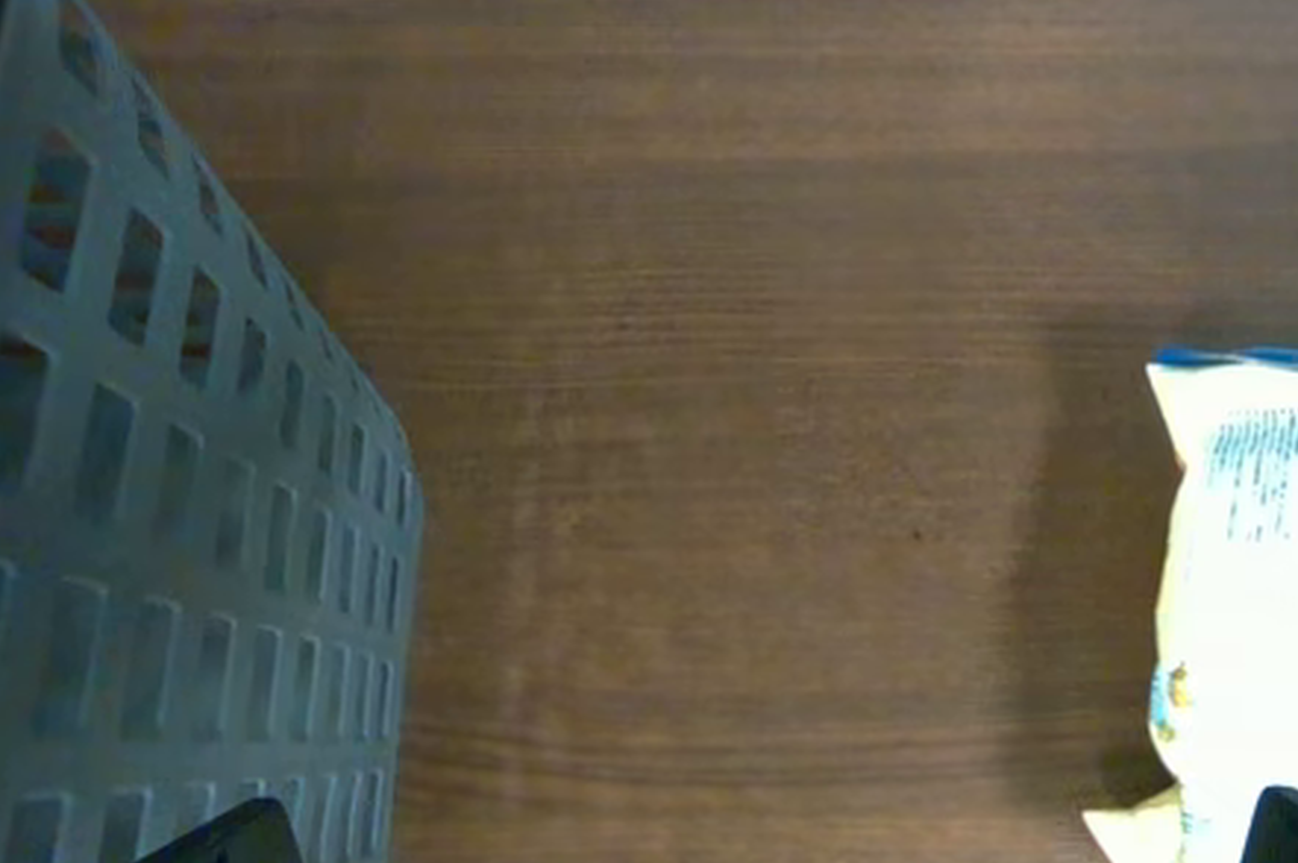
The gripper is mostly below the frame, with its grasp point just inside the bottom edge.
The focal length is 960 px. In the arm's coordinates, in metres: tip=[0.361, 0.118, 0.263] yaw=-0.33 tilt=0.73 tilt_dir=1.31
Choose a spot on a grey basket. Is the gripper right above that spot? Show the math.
Grey basket: at (71, 565)
Where the gripper would land: (814, 795)
Offset right in the picture ≈ -0.120 m
Offset up in the picture ≈ 0.039 m
Picture right, in the arm's axes = (cos(yaw), sin(yaw)) = (cos(-0.33), sin(-0.33)) = (0.946, -0.324)
Picture up, in the arm's axes = (-sin(yaw), cos(yaw)) = (0.324, 0.946)
Move = offset right · picture right + offset up · picture up = -0.120 · (0.946, -0.324) + 0.039 · (0.324, 0.946) = (-0.101, 0.076) m
Target = tip + move = (0.361, 0.118) + (-0.101, 0.076) = (0.260, 0.194) m
Length of the move = √((-0.101)² + 0.076²) = 0.126 m
Lined up (within 0.02 m)? 0.126 ≥ 0.02, so no
